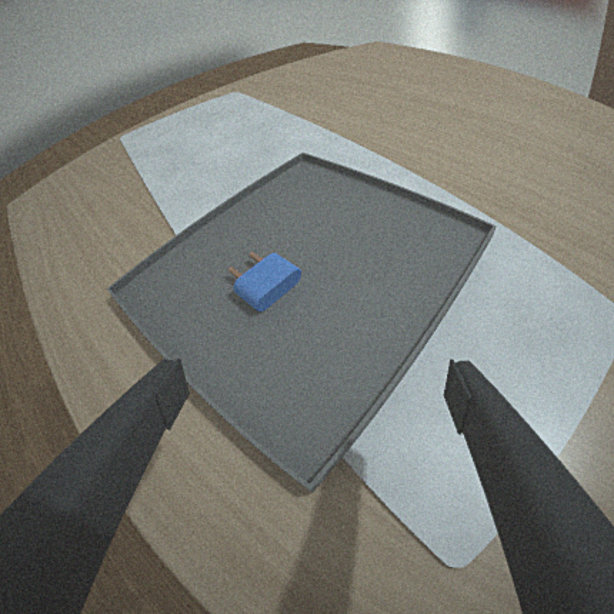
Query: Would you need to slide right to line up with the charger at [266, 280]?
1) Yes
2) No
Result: 2) No
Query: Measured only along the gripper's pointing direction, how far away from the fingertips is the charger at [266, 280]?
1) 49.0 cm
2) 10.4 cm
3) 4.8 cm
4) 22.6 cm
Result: 2) 10.4 cm
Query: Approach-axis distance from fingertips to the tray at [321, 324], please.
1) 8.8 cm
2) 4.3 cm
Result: 1) 8.8 cm
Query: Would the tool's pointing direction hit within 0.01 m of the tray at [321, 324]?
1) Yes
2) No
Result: 2) No
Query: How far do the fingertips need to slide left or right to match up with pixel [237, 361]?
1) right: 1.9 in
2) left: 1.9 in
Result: 2) left: 1.9 in
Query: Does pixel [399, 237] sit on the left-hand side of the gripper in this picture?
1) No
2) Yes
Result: 1) No
